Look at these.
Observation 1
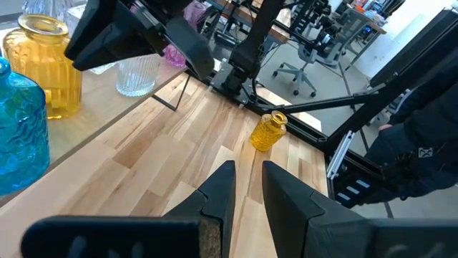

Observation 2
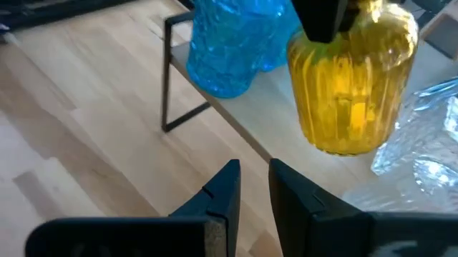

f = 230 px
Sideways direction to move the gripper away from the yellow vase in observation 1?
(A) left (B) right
B

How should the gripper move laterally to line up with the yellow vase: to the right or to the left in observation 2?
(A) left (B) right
B

